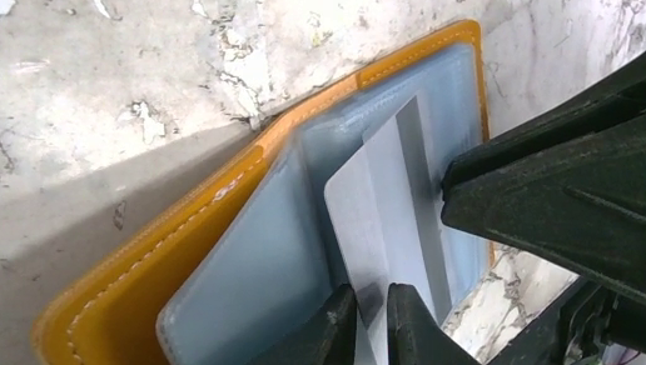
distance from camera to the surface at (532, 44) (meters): 0.22
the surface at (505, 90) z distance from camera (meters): 0.22
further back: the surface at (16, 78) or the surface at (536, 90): surface at (536, 90)
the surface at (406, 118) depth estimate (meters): 0.15
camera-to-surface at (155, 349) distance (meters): 0.12
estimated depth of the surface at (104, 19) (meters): 0.10
